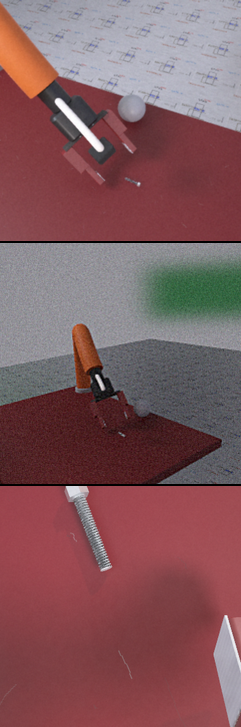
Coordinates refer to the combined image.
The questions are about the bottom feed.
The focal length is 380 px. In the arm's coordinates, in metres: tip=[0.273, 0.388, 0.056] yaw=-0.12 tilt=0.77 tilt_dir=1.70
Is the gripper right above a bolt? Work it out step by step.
Bolt: at (88, 523)
Spot straight below the gripper: (111, 626)
Offset right in the image ≈ -0.007 m
Offset up in the image ≈ 0.039 m
Image right, in the arm's axes = (cos(yaw), sin(yaw)) = (cos(-0.12), sin(-0.12)) = (0.993, -0.120)
Image up, in the arm's axes = (-sin(yaw), cos(yaw)) = (0.120, 0.993)
Move = offset right × image right + offset up × image up = -0.007 × (0.993, -0.120) + 0.039 × (0.120, 0.993) = (-0.002, 0.040) m
New position = tip + move = (0.273, 0.388) + (-0.002, 0.040) = (0.271, 0.428) m
Length of the move = √((-0.002)² + 0.040²) = 0.040 m
Lined up (within 0.02 m)? 0.040 ≥ 0.02, so no
